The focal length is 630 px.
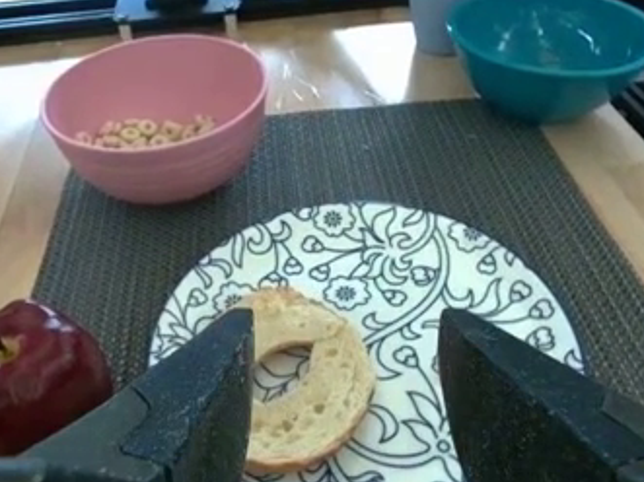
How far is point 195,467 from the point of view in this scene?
2.64 inches

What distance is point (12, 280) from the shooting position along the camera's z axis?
0.384 m

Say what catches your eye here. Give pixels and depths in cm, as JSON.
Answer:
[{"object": "plate", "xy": [475, 284], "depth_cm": 36.0}]

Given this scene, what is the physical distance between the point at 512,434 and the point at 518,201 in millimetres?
367

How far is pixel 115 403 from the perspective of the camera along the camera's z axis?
0.070m

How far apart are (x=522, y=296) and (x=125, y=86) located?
31.6cm

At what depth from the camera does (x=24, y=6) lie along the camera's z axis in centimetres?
65.5

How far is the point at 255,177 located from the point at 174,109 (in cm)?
8.9

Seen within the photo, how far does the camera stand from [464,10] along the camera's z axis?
0.502 m

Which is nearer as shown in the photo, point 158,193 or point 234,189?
point 158,193

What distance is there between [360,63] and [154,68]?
0.197 m

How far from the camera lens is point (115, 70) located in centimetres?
45.6

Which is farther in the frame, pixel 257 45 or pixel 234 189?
pixel 257 45

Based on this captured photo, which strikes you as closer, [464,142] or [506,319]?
[506,319]

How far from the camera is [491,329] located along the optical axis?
0.098 metres

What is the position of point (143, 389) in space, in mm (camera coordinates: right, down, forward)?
(-21, 17, 73)

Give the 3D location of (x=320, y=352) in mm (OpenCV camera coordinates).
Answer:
(-2, 55, 315)

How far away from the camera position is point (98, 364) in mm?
271
